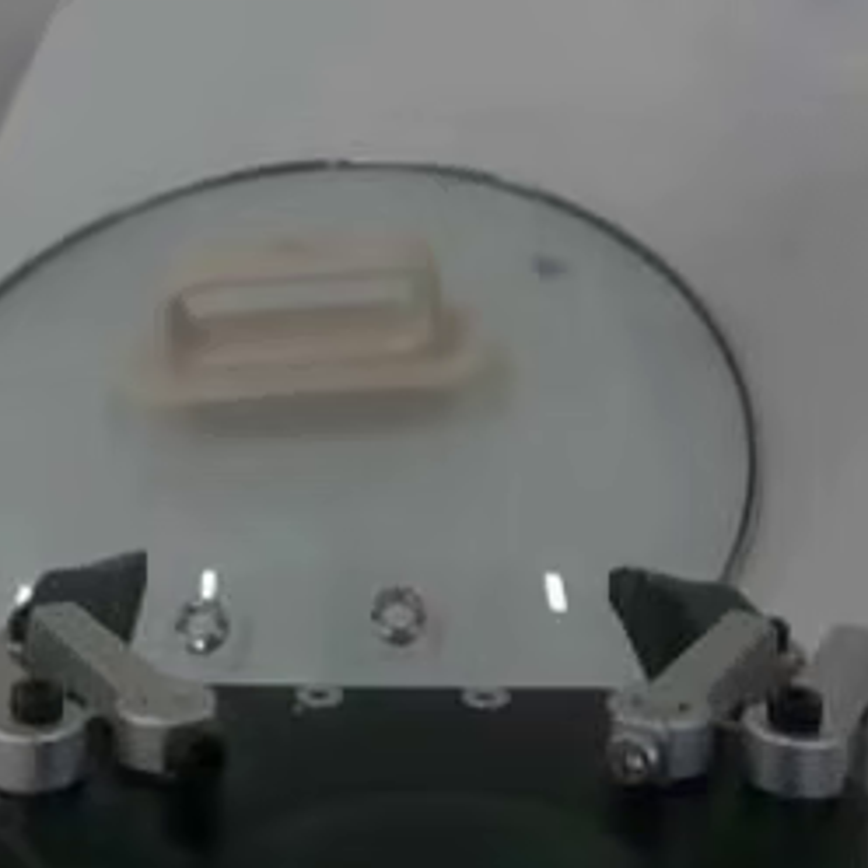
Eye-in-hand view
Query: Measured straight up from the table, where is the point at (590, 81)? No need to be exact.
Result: about 0 mm
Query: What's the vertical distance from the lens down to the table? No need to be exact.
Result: about 271 mm
